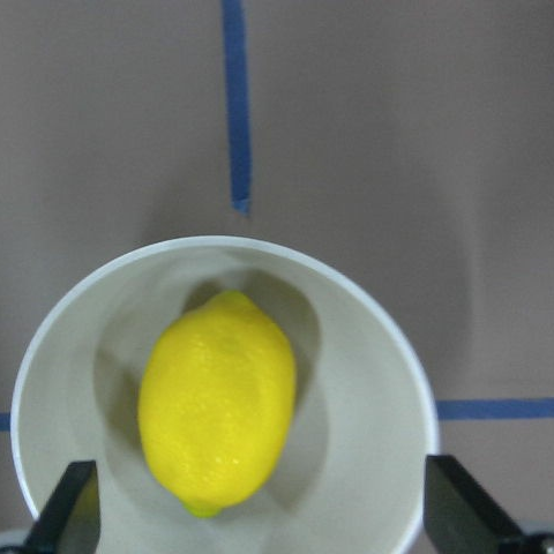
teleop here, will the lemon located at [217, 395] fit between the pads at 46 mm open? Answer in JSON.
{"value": false}
